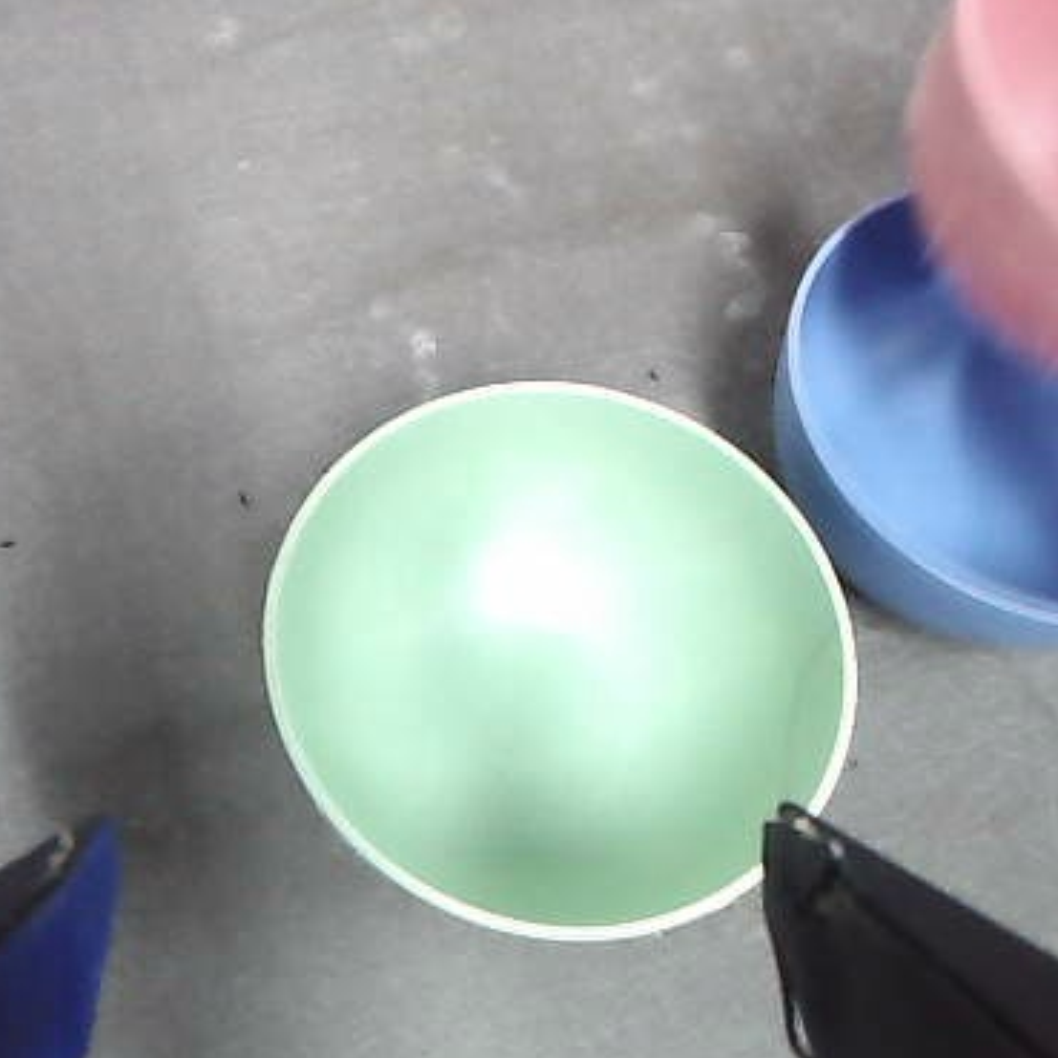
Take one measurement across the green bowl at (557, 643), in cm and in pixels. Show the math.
Real size ≈ 14.5 cm
Edges: (375, 865), (738, 452)
Apparent size = √((738 − 375)² + (865 − 452)²) = 550 px
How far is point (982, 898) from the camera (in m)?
0.382
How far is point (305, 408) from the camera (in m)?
0.431
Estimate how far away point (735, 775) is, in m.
0.340
